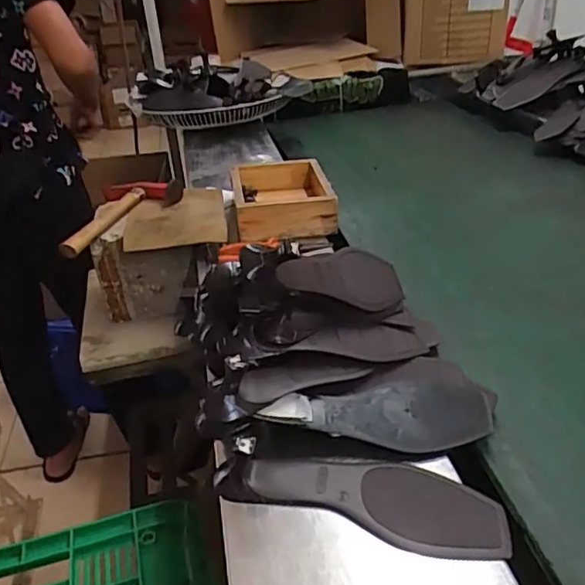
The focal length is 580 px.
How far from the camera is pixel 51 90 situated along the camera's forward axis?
3.958ft

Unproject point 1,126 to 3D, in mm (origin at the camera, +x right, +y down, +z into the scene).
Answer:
(-556, -318, 1091)

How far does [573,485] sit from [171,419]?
34.95 inches

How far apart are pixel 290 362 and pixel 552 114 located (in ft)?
3.743

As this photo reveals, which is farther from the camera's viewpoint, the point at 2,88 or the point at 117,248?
the point at 2,88

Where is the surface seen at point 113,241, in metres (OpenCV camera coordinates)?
(-0.269, -0.077, 0.862)

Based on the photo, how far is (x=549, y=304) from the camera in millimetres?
719

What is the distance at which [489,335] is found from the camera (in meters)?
0.674

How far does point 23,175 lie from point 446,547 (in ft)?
3.445

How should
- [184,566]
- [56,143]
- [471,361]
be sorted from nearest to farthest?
[471,361] → [184,566] → [56,143]

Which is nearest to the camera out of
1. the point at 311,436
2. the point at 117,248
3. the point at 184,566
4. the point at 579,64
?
the point at 311,436

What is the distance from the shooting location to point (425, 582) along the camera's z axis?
41.4 cm

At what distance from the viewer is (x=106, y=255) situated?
870 mm

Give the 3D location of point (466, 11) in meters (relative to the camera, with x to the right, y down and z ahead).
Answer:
(0.561, -0.906, 1.863)

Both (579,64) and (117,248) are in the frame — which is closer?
(117,248)

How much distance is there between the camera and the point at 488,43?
192.4 centimetres

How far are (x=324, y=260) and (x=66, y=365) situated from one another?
51.72 inches

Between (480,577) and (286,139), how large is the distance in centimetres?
138.7

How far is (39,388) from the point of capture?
5.640 ft

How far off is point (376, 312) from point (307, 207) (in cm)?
28.1

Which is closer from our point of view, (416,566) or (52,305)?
(416,566)

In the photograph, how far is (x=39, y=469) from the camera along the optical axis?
1.600 m

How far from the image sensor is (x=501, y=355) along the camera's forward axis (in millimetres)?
647
